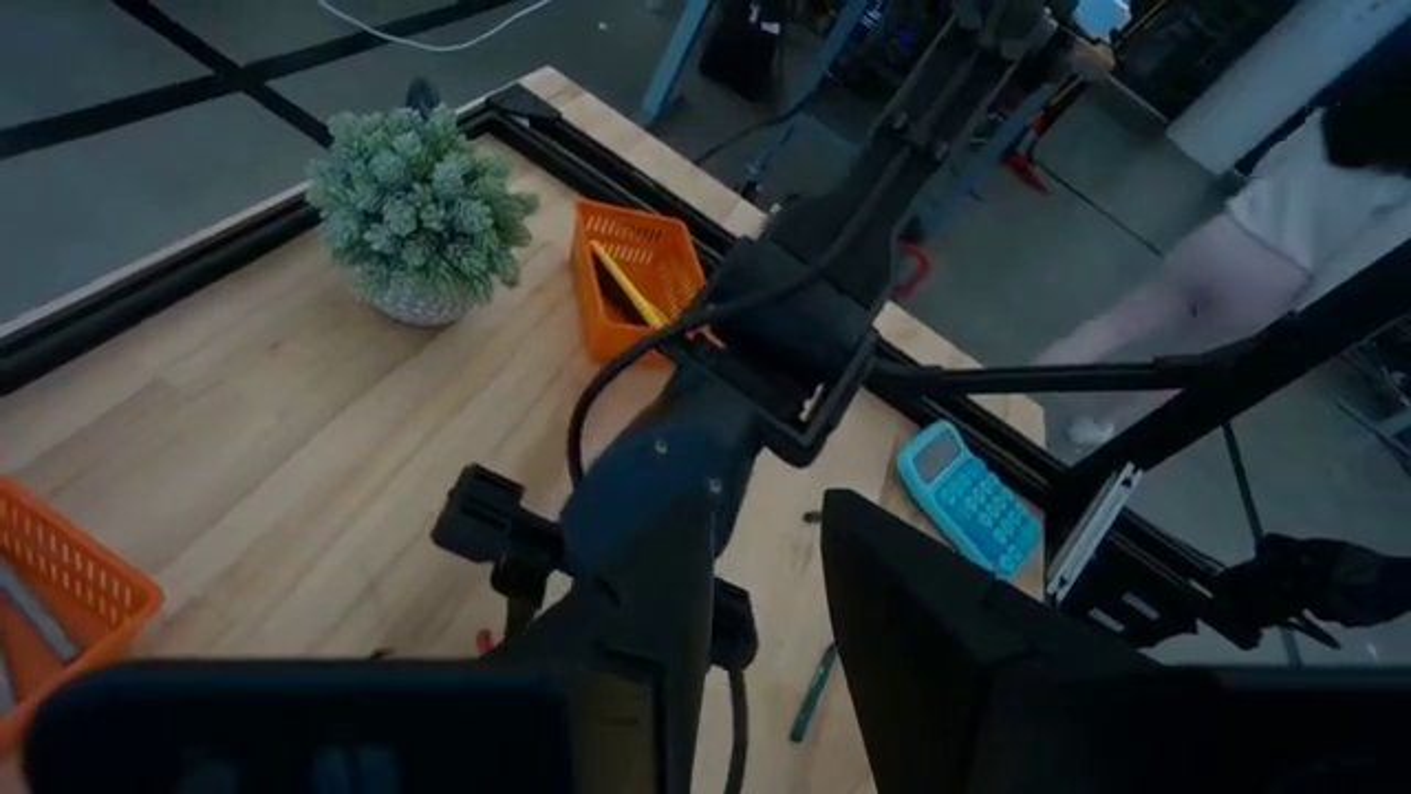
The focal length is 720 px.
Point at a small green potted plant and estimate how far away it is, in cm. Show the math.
Position in the image: (424, 212)
Edges: (334, 117), (491, 296)
Apparent span = √((491 − 334)² + (296 − 117)²) = 238 px
True span ≈ 15.4 cm
Distance from the camera = focal length × true span ÷ apparent span = 720 × 15.4 ÷ 238 = 46.6 cm
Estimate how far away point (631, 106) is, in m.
2.679
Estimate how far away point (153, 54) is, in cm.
174.1
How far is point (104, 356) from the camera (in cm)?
43.1
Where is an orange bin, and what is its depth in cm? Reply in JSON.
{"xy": [100, 596], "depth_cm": 34.0}
